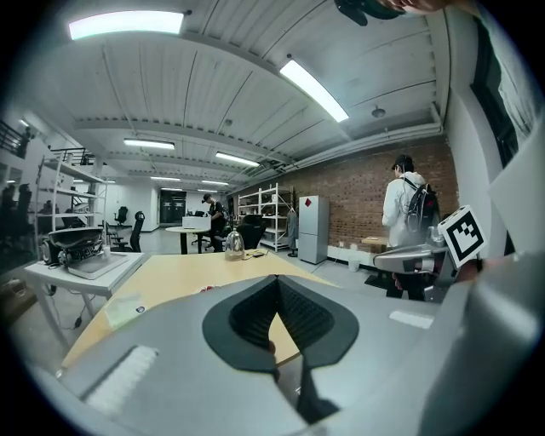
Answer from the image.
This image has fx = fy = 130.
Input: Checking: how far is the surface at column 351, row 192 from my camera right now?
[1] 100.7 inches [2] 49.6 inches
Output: [1] 100.7 inches
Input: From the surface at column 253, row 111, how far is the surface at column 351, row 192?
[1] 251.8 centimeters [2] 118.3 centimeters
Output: [1] 251.8 centimeters
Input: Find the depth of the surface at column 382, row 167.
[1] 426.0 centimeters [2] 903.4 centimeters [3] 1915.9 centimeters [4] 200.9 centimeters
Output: [4] 200.9 centimeters
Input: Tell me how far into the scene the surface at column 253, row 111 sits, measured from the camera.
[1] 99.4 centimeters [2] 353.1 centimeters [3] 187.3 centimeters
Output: [3] 187.3 centimeters
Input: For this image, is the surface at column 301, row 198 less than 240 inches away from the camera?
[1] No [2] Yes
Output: [2] Yes
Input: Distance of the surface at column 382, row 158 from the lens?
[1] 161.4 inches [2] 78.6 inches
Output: [2] 78.6 inches
